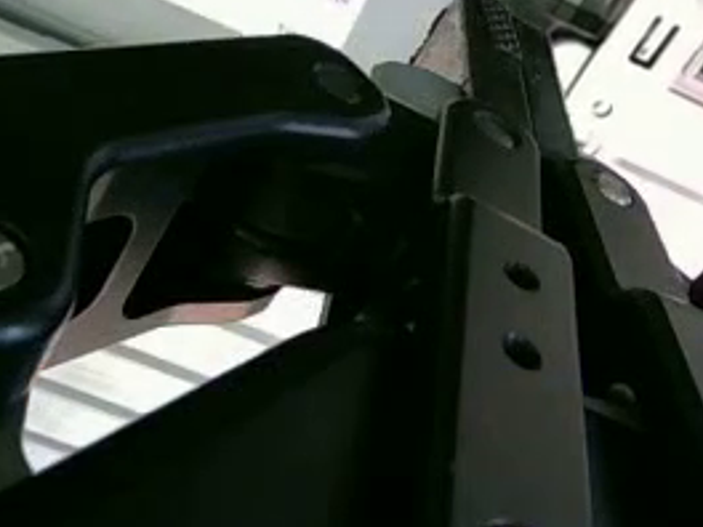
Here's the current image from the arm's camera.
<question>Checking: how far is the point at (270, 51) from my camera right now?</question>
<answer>0.116 m.</answer>
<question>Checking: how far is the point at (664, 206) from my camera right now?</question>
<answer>0.431 m.</answer>
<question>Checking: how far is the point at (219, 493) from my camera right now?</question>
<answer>0.074 m.</answer>
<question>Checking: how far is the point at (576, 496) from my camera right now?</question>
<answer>0.075 m.</answer>
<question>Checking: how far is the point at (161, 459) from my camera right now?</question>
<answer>0.074 m.</answer>
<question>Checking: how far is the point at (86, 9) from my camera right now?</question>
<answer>0.222 m.</answer>
